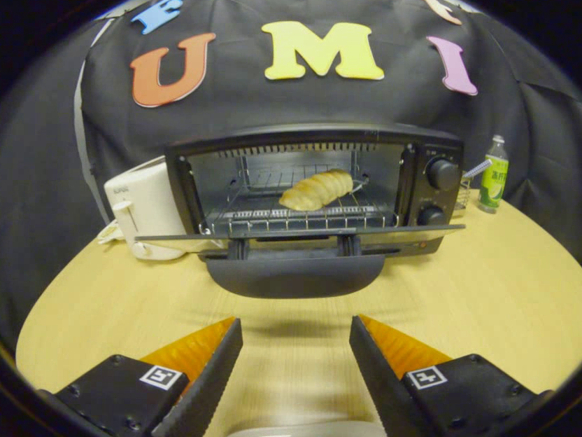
Question: Seen from the camera, which is farther off, the spot at pixel (199, 392) or the spot at pixel (132, 193)? Reply in plain English.
Answer: The spot at pixel (132, 193) is farther.

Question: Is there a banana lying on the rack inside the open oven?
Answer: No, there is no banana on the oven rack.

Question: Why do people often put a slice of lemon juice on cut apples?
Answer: Lemon juice helps keep the cut apples from turning brown.

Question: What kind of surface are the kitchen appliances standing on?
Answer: A light wooden tabletop

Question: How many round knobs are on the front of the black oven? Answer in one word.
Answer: Two

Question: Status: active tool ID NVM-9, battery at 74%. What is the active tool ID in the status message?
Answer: The active tool ID is NVM-9.

Question: Please tell me whether the spot at pixel (488, 288) or the white toaster at (142, 206) is farther from the camera. Reply in plain English.
Answer: The white toaster at (142, 206) is the farther one.

